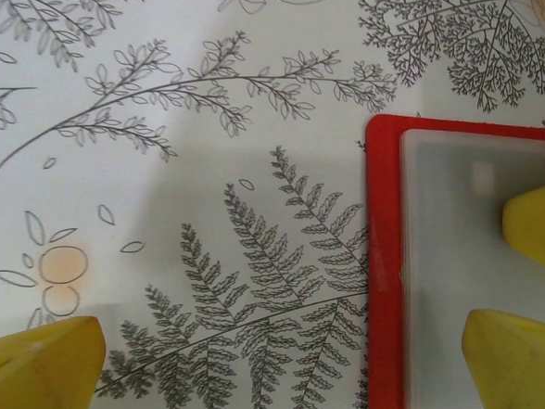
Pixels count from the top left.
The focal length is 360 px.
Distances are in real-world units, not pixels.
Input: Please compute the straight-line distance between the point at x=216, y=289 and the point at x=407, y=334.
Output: 6.4 cm
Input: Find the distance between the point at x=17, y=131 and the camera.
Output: 10.5 cm
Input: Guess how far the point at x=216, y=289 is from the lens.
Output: 11.1 cm
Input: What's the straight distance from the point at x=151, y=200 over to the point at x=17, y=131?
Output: 4.3 cm
